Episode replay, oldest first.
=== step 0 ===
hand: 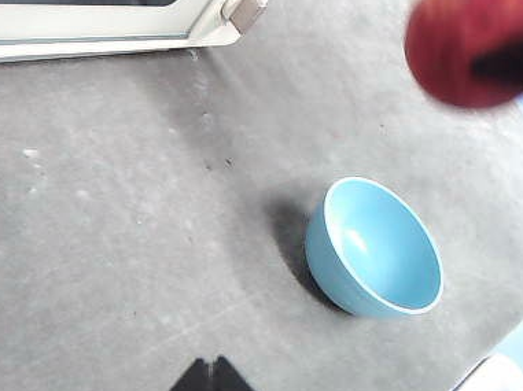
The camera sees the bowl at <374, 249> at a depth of 54 cm.
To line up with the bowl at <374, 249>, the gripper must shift right.
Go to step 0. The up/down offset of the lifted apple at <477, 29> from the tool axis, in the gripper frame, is 6 cm up.
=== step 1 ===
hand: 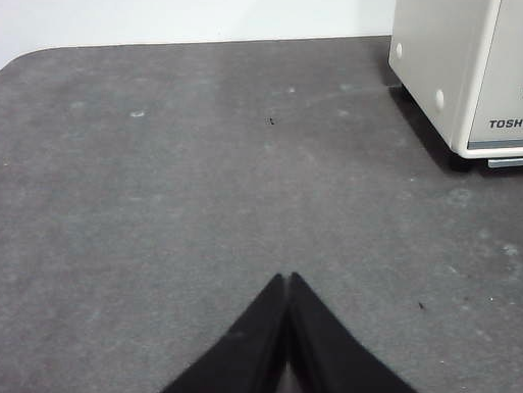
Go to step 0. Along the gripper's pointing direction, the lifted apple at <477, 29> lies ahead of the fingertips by 17 cm.
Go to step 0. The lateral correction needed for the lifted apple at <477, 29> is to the right.
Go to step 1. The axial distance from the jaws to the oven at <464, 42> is 24 cm.
